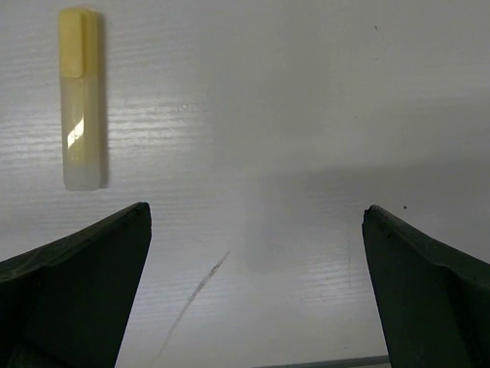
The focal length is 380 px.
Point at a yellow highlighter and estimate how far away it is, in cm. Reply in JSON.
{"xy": [79, 27], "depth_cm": 23.9}
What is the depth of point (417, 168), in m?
0.260
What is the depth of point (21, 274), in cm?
7.9
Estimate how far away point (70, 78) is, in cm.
24.2
